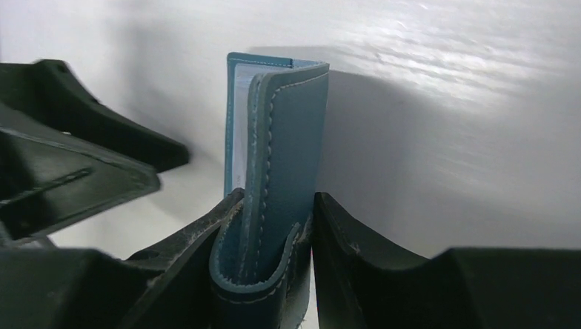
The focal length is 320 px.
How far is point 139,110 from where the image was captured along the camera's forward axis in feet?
0.869

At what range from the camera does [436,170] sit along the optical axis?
0.450ft

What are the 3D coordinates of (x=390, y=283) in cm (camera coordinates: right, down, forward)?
(1.4, 1.7, 4.6)

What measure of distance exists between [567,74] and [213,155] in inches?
7.28

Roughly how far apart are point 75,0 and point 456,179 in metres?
0.368

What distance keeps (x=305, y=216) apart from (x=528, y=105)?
0.297 feet

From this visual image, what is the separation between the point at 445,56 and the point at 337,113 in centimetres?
5.4

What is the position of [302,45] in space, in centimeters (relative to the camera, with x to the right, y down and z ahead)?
(0.6, -6.2, 16.6)

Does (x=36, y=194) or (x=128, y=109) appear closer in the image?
(x=36, y=194)

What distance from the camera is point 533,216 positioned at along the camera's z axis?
0.120 metres

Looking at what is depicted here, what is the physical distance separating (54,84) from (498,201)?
0.265 metres

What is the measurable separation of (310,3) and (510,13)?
0.087 meters

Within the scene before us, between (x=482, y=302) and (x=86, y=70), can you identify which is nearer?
(x=482, y=302)

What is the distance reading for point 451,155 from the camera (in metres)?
0.133

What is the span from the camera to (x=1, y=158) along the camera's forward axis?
165 millimetres

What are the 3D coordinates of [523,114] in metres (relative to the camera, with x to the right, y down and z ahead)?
(0.086, -0.018, 0.117)

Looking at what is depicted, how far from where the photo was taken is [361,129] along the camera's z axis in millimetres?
154

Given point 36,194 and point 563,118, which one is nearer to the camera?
point 563,118

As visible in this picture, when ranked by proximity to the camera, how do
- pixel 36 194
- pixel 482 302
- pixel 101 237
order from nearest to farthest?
1. pixel 482 302
2. pixel 36 194
3. pixel 101 237

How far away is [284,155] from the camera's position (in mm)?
98

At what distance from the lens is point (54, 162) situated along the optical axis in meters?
0.167

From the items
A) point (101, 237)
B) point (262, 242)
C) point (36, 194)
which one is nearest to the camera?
point (262, 242)

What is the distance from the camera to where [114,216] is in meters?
0.317
